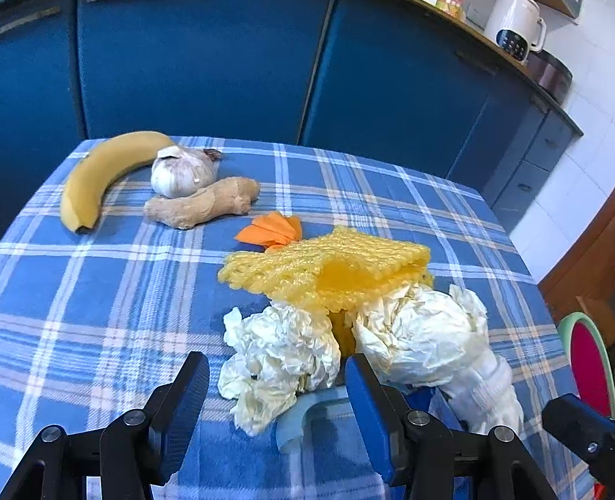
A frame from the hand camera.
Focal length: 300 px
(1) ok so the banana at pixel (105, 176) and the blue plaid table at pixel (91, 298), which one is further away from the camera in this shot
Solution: The banana
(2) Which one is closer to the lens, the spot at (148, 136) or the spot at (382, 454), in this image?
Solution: The spot at (382, 454)
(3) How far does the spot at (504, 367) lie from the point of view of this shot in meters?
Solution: 0.134 meters
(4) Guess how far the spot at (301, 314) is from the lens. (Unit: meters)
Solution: 0.111 meters
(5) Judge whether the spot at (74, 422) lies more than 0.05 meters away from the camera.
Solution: Yes
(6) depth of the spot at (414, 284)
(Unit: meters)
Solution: 0.132 meters
